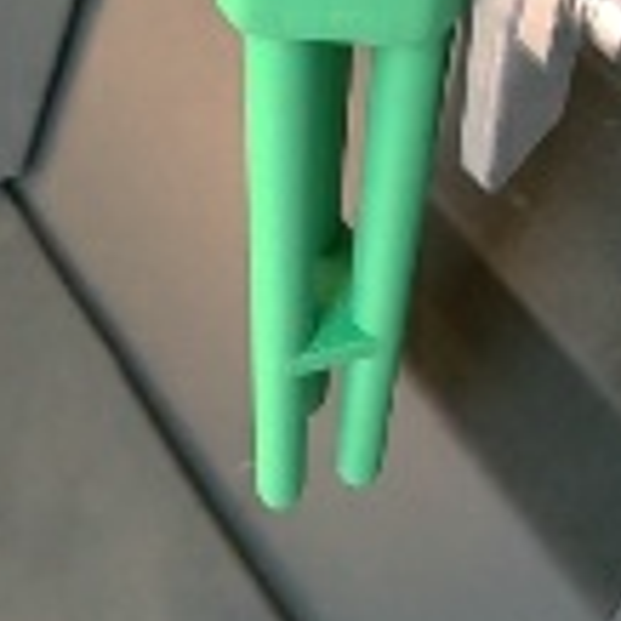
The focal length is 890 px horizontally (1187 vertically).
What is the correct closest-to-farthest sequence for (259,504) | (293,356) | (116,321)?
(293,356) → (259,504) → (116,321)

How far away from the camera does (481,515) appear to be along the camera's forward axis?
32.0 centimetres

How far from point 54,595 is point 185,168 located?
14.4cm

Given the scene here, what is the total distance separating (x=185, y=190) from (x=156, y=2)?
0.062m

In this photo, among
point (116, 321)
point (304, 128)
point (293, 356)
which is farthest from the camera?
point (116, 321)

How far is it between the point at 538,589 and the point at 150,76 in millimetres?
223

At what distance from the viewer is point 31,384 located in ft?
1.364

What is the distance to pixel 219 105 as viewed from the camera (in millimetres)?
365

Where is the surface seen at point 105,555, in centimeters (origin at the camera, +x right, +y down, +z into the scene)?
(-8.6, 7.6, 38.7)

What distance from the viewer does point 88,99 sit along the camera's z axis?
0.412 metres

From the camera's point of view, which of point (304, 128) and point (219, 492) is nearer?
point (304, 128)

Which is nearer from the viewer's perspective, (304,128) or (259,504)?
(304,128)

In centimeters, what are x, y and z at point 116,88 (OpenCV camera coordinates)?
(-8.7, -7.5, 40.0)

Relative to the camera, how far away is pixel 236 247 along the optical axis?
37.0 cm

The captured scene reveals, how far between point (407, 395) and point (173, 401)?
4.79 inches

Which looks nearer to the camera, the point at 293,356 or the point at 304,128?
the point at 304,128

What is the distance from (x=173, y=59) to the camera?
37.7cm

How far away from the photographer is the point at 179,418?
1.327 ft

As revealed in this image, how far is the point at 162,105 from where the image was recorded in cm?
38.4

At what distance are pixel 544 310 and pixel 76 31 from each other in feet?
0.794

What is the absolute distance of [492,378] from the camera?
28.2 cm

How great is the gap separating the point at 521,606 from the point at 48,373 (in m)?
0.225

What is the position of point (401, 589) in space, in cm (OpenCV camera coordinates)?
(3.5, 7.9, 34.5)
